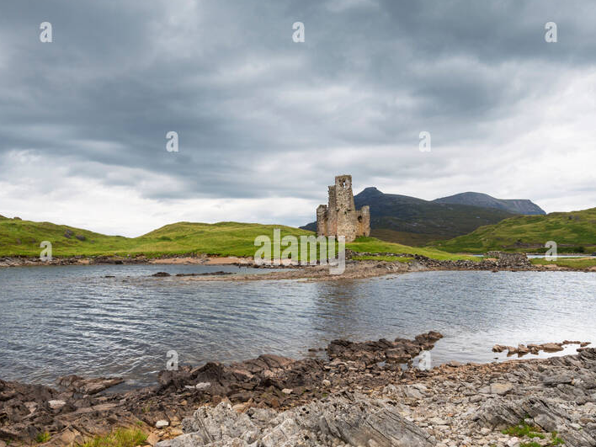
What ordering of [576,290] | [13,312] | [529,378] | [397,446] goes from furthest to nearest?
[576,290] → [13,312] → [529,378] → [397,446]

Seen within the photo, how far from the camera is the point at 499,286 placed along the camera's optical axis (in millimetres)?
68859

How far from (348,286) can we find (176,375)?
4857 centimetres

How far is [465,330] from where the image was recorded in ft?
120

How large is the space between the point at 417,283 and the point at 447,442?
207ft

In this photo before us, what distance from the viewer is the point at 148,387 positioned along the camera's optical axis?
22.0 metres

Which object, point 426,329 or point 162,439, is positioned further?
point 426,329

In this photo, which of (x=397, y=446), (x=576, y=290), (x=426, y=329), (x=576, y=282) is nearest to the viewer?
(x=397, y=446)

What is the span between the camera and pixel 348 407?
13281 mm

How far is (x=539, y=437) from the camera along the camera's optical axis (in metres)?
12.5

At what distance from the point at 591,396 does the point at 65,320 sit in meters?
43.9

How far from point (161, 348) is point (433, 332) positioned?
75.1 ft

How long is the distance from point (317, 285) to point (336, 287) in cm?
409

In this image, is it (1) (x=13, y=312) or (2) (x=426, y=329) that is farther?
(1) (x=13, y=312)

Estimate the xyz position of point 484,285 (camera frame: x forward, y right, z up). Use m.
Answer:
(70.13, 32.09, -11.33)

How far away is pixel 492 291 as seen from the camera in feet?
205

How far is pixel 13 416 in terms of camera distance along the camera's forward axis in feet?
54.9

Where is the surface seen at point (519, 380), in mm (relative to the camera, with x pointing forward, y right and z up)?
(19882, 11272, -8102)

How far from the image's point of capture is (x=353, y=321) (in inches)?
1600

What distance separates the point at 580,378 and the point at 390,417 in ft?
38.4

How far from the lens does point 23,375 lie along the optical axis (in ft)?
79.2

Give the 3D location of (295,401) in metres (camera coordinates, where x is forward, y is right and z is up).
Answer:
(19.22, -0.09, -8.87)
